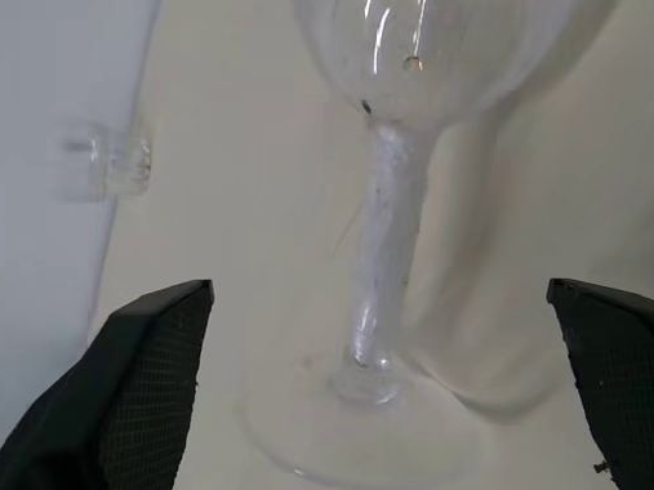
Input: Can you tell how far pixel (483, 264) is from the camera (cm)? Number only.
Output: 17.8
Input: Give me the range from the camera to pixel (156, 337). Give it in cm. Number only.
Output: 7.2
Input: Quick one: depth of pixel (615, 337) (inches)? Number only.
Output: 3.2
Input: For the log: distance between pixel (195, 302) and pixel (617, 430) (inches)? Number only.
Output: 2.9
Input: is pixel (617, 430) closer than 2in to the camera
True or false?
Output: False.
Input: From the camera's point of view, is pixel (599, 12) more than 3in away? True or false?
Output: True.
